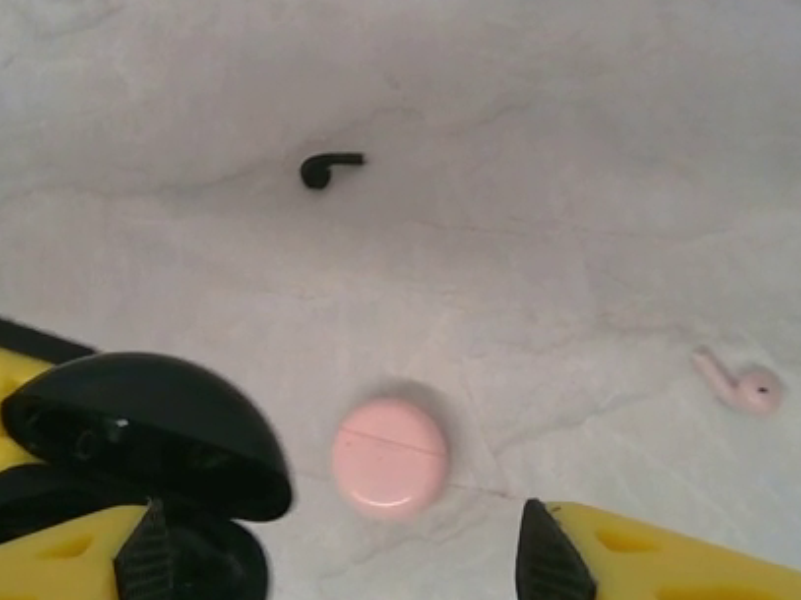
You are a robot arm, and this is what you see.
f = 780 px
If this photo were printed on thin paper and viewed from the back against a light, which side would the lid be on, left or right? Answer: Right.
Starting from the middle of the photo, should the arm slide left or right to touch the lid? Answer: Left.
